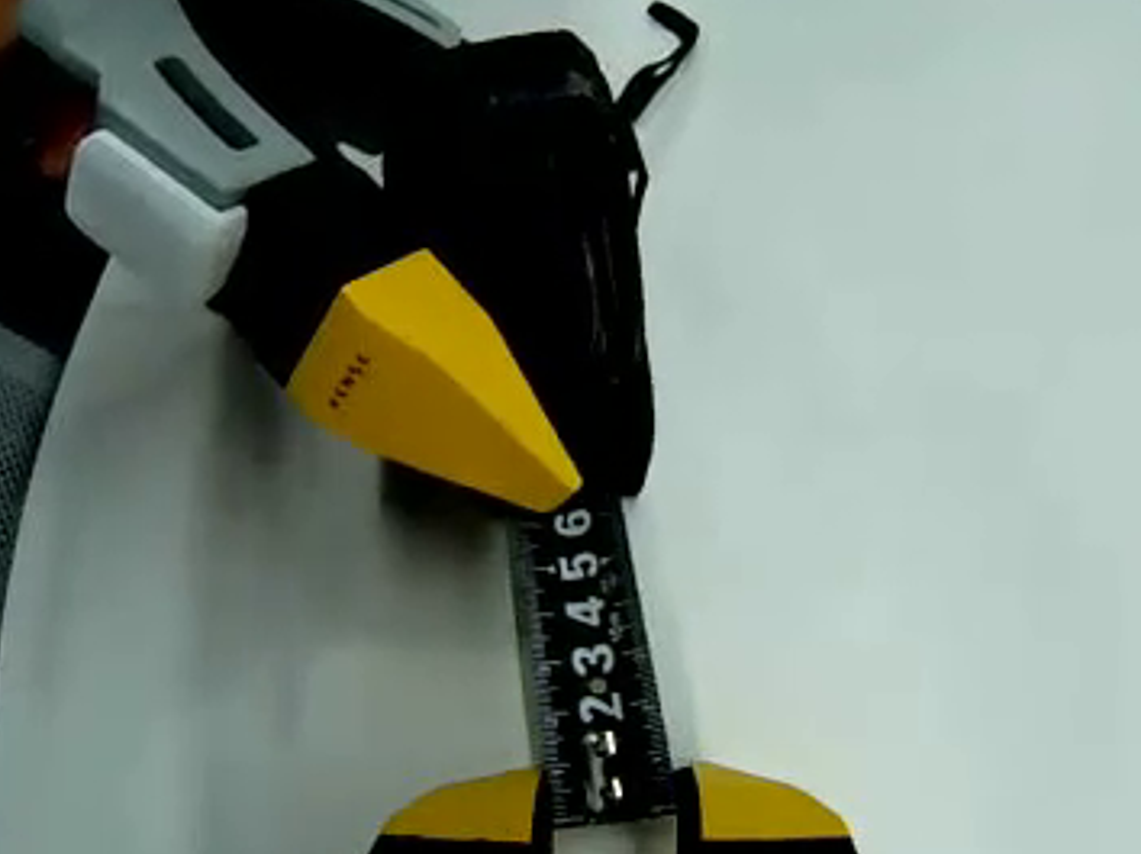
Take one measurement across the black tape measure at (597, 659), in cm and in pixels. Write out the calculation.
Physical span ≈ 2.2 cm
Edges: (527, 673), (647, 650)
Apparent span = sqrt((647 - 527)^2 + (673 - 650)^2) = 122 px
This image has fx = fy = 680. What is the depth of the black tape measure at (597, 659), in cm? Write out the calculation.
Distance from the camera = focal length * physical span / apparent span = 680 * 2.2 / 122 = 12.3 cm
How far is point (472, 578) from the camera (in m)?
0.145
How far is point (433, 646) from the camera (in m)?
0.138
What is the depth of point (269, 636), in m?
0.141
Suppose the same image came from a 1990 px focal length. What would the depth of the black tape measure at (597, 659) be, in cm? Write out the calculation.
Distance from the camera = focal length * physical span / apparent span = 1990 * 2.2 / 122 = 35.9 cm
